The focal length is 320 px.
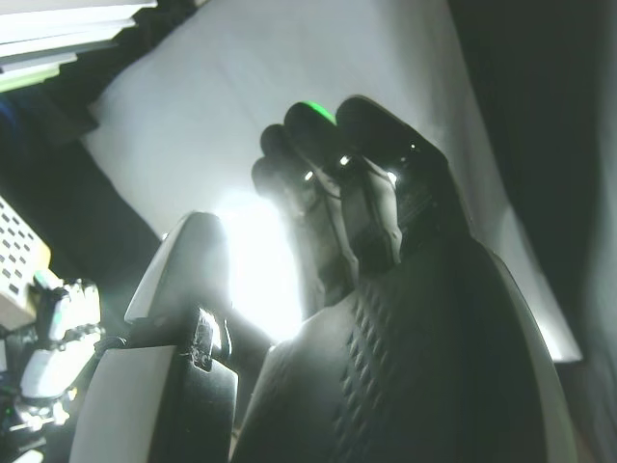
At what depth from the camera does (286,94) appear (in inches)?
13.58

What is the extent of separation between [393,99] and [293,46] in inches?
4.46

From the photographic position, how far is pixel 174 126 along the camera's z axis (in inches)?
16.59

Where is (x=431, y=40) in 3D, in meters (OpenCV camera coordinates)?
(0.103, -0.208, 0.321)

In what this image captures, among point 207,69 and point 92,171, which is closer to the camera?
point 207,69

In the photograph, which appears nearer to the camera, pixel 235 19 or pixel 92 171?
pixel 235 19

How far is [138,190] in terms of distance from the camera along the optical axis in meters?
0.519

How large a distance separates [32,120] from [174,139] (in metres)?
0.215

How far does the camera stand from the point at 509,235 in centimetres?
59.2

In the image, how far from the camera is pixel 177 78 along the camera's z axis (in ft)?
1.249

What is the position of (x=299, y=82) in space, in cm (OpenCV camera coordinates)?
(-3.2, -17.2, 33.4)

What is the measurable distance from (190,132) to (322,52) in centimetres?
21.0

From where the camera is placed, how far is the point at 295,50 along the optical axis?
12.52 inches

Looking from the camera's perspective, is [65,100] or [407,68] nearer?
[407,68]

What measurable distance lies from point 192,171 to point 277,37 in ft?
0.731

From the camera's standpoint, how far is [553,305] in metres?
0.635

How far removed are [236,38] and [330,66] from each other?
10.6cm

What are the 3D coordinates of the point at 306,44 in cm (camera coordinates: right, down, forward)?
(-2.4, -19.8, 31.2)

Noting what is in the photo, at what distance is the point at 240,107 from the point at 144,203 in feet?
0.911

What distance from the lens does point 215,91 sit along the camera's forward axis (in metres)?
0.371

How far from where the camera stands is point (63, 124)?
0.458 meters
